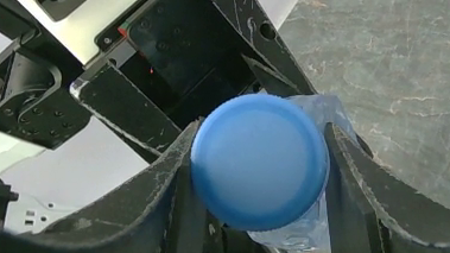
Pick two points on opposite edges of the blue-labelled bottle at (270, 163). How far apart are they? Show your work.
True span ≈ 3.4 cm
Edges: (192, 145), (326, 177)
Apparent span = sqrt((326 - 192)^2 + (177 - 145)^2) = 138 px
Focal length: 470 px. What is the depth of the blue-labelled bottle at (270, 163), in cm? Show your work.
Depth = focal length * true span / apparent span = 470 * 3.4 / 138 = 11.6 cm
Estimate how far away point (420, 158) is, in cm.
57.1
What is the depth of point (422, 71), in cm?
62.0
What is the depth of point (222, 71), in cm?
25.0
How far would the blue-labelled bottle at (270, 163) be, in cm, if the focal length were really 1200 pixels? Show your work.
Depth = focal length * true span / apparent span = 1200 * 3.4 / 138 = 29.6 cm
